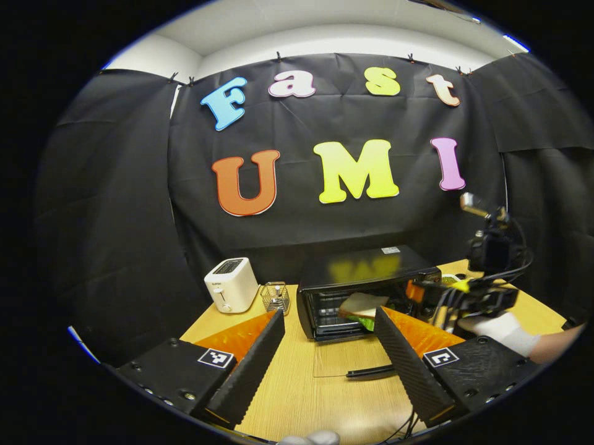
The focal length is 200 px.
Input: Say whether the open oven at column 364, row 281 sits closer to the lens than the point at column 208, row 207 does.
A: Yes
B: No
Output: A
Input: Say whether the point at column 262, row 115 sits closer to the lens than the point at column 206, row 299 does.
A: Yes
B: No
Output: A
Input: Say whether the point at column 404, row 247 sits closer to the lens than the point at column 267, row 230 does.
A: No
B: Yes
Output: B
